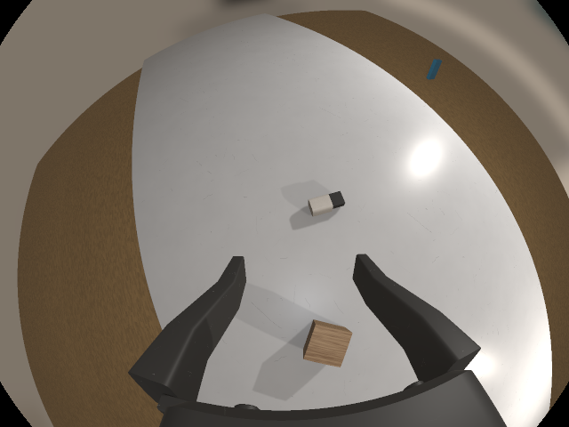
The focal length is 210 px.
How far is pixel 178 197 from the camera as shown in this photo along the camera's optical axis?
0.957 feet

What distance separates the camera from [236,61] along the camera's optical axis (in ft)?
1.46

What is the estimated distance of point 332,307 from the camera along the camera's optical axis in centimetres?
21.9

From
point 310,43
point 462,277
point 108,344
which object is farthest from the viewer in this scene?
point 108,344

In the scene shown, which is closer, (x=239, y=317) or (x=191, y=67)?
(x=239, y=317)

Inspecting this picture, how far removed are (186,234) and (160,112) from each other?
0.34 meters

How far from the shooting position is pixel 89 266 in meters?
1.16

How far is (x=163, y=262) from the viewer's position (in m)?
0.25

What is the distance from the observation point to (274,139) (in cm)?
31.7

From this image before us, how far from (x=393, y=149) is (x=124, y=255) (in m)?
1.69

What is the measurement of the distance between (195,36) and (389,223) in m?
1.06

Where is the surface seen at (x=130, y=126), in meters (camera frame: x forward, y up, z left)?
(1.759, 1.002, 1.783)

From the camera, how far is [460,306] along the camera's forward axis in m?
0.19

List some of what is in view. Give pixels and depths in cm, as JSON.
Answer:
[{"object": "plug", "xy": [325, 203], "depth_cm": 24.9}, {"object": "block", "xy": [326, 343], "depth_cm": 17.1}]

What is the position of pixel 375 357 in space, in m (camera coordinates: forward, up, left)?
(0.189, -0.173, -0.110)

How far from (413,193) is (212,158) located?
1.051 feet

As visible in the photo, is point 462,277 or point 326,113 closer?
point 462,277

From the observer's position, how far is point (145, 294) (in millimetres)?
1068
